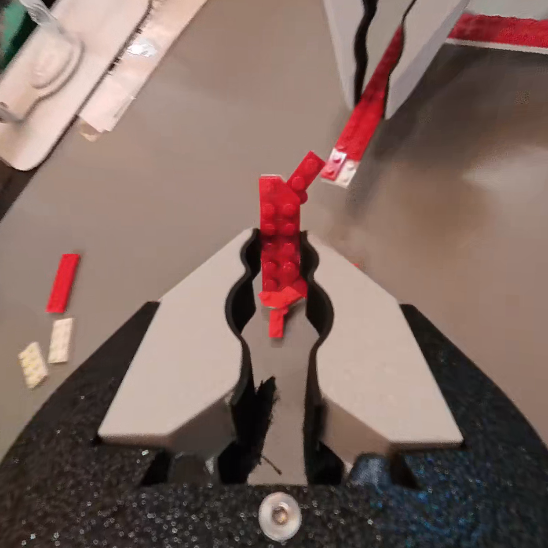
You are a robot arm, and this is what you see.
**Question:** How far away does the point at x=217, y=20 sit from the point where this was shot?
Options: 8.9 cm | 31.6 cm | 13.6 cm | 20.7 cm
**Answer:** 31.6 cm

**Question:** Next, the distance between the point at x=217, y=20 and the point at x=480, y=76.
Options: 23.2 cm | 42.4 cm | 141.0 cm | 77.3 cm
**Answer:** 23.2 cm

**Question:** How far is the point at x=505, y=310 from me, looking through this camera?
Options: 26.3 cm | 17.0 cm
**Answer:** 17.0 cm

**Question:** Length of the straight line joining the point at x=505, y=310 and the point at x=367, y=321?
Options: 7.7 cm | 12.0 cm
**Answer:** 12.0 cm

**Question:** How far apart, point to point, are the point at x=176, y=109 and the point at x=539, y=161?
Options: 26.5 cm | 14.2 cm | 7.6 cm
**Answer:** 26.5 cm

**Question:** Give the range difference of the point at x=319, y=53 relative to the point at x=480, y=76.
Options: 2.4 cm | 11.4 cm | 24.9 cm | 5.2 cm
**Answer:** 5.2 cm

**Question:** depth of the point at x=367, y=321
Options: 17.8 cm | 8.9 cm | 35.5 cm | 4.5 cm
**Answer:** 8.9 cm

